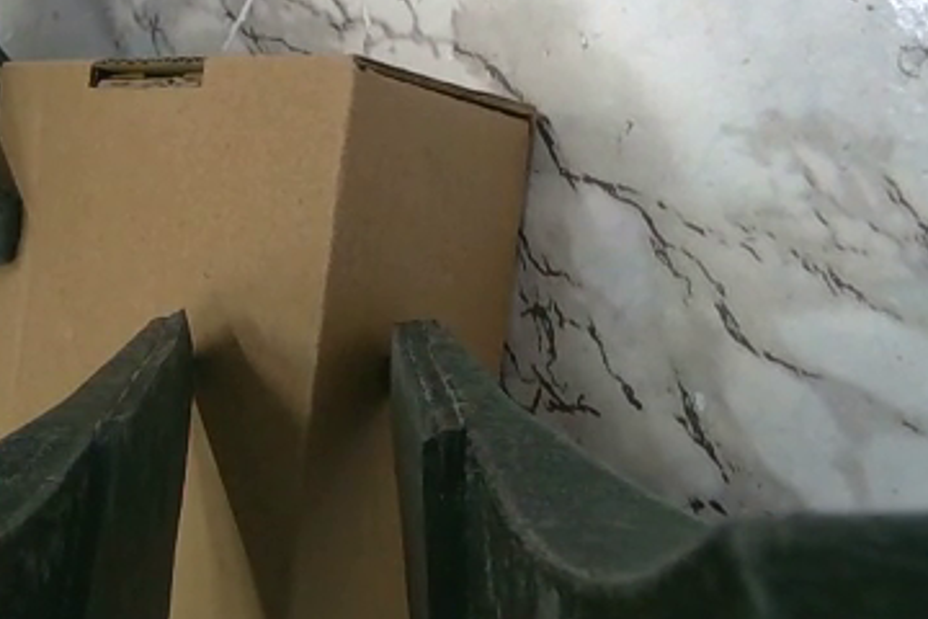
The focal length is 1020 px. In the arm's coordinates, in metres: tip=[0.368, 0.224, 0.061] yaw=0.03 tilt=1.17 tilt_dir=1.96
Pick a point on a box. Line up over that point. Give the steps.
Box: pixel (308, 205)
Going straight down, the gripper lands at: (291, 335)
Error right in the picture ≈ 0.011 m
Error up in the picture ≈ 0.018 m
Picture right, in the arm's axes = (cos(yaw), sin(yaw)) = (cos(0.03), sin(0.03)) = (1.000, 0.030)
Picture up, in the arm's axes = (-sin(yaw), cos(yaw)) = (-0.030, 1.000)
Move = error right * picture right + error up * picture up = 0.011 * (1.000, 0.030) + 0.018 * (-0.030, 1.000) = (0.010, 0.018) m
Target = tip + move = (0.368, 0.224) + (0.010, 0.018) = (0.378, 0.242) m
Distance to move = sqrt(0.010^2 + 0.018^2) = 0.021 m
Lined up already (within 0.02 m)? 0.021 >= 0.02, so no
